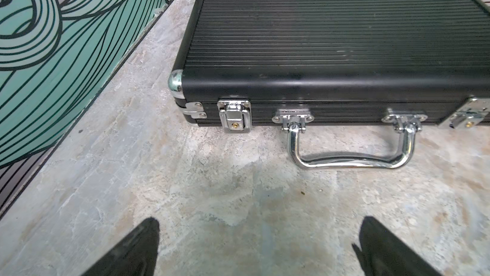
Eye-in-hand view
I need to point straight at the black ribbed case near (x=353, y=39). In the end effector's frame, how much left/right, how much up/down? 8.3 centimetres right, then 5.9 centimetres up
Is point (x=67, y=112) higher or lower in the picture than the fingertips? Higher
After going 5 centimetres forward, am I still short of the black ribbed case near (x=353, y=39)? Yes
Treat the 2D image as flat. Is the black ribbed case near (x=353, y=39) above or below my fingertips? Above
